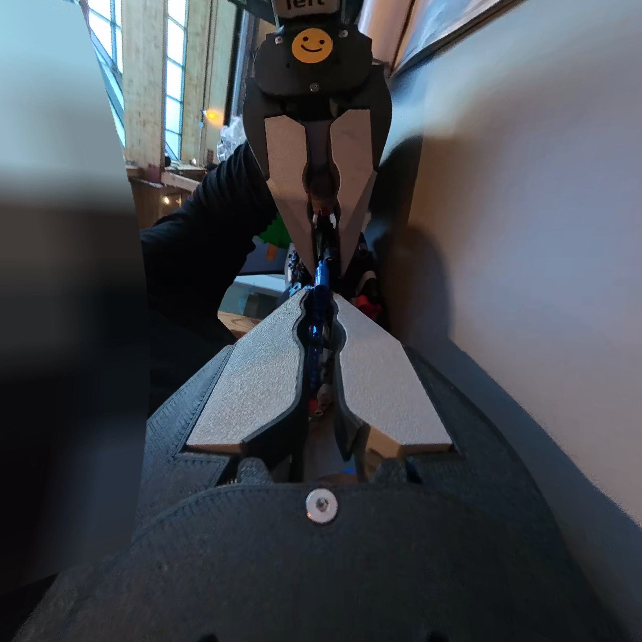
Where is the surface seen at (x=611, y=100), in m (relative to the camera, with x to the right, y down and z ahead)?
(0.080, -0.060, 0.074)

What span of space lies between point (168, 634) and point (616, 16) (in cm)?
17.1

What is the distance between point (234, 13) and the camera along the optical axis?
4.854 m

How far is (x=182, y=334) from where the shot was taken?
370mm

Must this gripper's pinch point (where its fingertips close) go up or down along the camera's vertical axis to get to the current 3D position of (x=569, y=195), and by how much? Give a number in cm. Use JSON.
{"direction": "up", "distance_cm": 2.3}

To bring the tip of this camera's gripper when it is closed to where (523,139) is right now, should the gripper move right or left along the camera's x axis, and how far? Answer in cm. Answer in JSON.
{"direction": "right", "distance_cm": 7.5}

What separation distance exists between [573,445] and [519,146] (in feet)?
0.333

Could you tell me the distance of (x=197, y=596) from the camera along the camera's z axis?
0.040 m

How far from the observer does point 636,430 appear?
0.186 feet

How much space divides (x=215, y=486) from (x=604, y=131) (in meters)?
0.133

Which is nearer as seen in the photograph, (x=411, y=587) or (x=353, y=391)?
(x=411, y=587)

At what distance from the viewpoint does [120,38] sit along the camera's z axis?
12.735 feet

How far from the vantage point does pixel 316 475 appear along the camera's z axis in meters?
0.235

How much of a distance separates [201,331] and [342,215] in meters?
0.315

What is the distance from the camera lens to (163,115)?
4354 mm

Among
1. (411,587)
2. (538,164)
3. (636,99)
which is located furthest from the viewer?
(538,164)

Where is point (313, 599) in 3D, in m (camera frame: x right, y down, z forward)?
(-0.001, 0.041, 0.040)

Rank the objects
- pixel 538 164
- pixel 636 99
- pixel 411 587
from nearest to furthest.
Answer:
1. pixel 411 587
2. pixel 636 99
3. pixel 538 164

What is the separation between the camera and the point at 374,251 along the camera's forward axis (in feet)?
0.695

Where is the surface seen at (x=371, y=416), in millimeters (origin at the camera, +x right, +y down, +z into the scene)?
(13, 25, 71)

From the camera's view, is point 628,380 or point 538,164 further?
point 538,164

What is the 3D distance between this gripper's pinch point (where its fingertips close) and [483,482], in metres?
0.113

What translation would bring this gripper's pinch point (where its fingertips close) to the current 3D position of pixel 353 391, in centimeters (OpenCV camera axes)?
(1.0, 3.4, -7.5)

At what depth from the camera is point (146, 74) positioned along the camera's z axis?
160.13 inches

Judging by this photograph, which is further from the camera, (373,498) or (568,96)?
(568,96)

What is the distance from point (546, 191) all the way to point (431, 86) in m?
0.141
